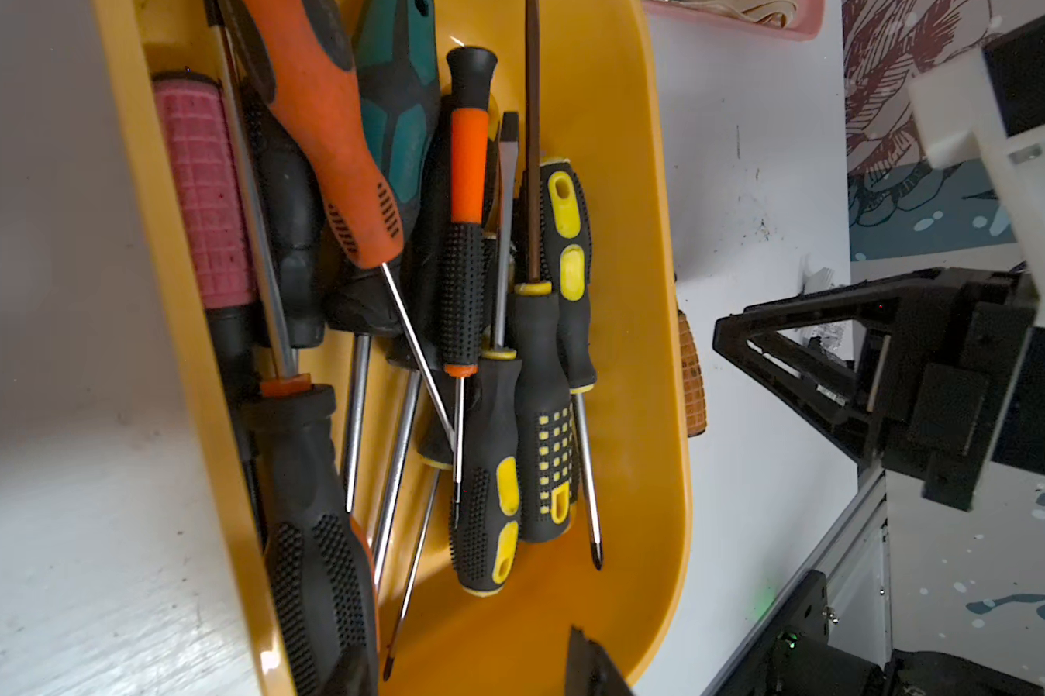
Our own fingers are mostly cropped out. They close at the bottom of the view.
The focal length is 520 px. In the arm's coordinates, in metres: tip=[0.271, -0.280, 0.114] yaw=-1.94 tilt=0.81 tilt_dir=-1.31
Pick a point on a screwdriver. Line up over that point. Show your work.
Screwdriver: at (563, 199)
Going straight down, the gripper lands at: (331, 569)
Error right in the picture: about 0.088 m
Error up in the picture: about 0.105 m
Picture right, in the arm's axes = (cos(yaw), sin(yaw)) = (cos(-1.94), sin(-1.94)) = (-0.361, -0.933)
Picture up, in the arm's axes = (-sin(yaw), cos(yaw)) = (0.933, -0.361)
Move = error right * picture right + error up * picture up = 0.088 * (-0.361, -0.933) + 0.105 * (0.933, -0.361) = (0.066, -0.120) m
Goal = tip + move = (0.271, -0.280) + (0.066, -0.120) = (0.337, -0.400) m
Length of the move = sqrt(0.066^2 + (-0.120)^2) = 0.137 m
Lined up before the move (within 0.02 m)? 0.137 >= 0.02, so no
